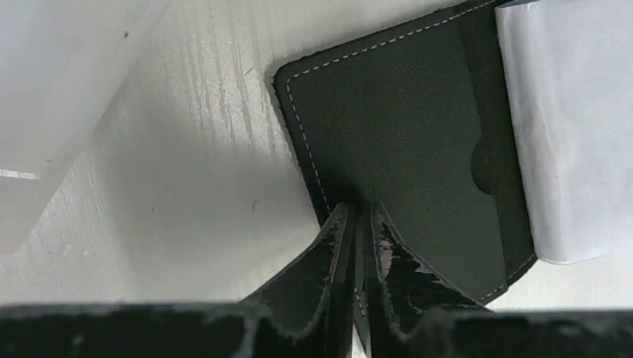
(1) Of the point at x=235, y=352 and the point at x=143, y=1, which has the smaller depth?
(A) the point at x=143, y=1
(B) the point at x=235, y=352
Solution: (B) the point at x=235, y=352
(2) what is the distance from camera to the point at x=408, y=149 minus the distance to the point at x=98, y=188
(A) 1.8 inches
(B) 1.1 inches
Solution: (B) 1.1 inches
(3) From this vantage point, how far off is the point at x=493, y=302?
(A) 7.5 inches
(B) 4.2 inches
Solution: (A) 7.5 inches
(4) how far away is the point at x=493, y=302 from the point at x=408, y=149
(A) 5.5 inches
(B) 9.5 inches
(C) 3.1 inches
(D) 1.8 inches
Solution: (C) 3.1 inches
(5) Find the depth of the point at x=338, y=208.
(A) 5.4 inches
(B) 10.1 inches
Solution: (A) 5.4 inches
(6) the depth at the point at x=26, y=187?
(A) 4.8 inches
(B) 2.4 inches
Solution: (A) 4.8 inches
